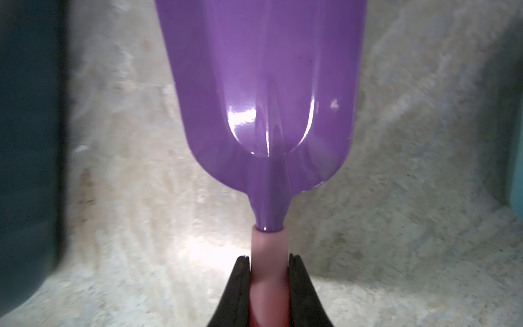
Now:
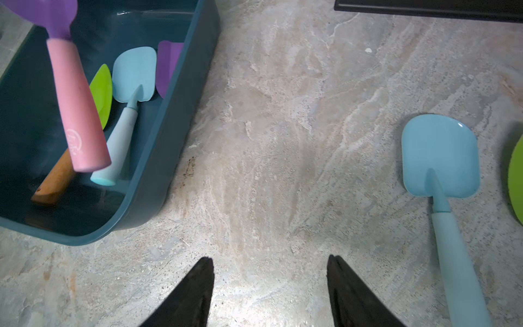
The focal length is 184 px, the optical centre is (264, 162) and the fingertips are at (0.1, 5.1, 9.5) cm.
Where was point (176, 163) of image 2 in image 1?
[58, 184]
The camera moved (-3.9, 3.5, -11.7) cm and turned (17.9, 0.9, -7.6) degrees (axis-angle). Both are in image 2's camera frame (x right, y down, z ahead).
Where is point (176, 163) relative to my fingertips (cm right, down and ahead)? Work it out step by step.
Same point in image 1: (58, 184)
Lens distortion: small
Corrected for the turn = (58, 184) rotated by (-17.9, -0.9, 7.6) degrees = (32, 216)
Disparity in x = 32 - 176 = -144 px
Pixels from centre = 32 - 264 = -232 px
Depth = (focal length * move right - pixels from centre * move ahead) / disparity = (184 * (-3.9) - (-232) * (-11.7)) / (-144) = (-717.6 - 2714.4) / (-144) = -3432 / (-144) = 23.8 cm
Right of the camera = (x - centre x) * depth / focal length = (176 - 264) * 23.8 / 184 = -11.4 cm
Down from the camera = (y - centre y) * depth / focal length = (163 - 162) * 23.8 / 184 = 0.1 cm
From the fingertips = (right, down, depth) - fingertips = (-11.4, 0.1, 23.8) - (0.1, 5.1, 9.5) = (-11.5, -5.0, 14.3) cm
Between the fingers? no
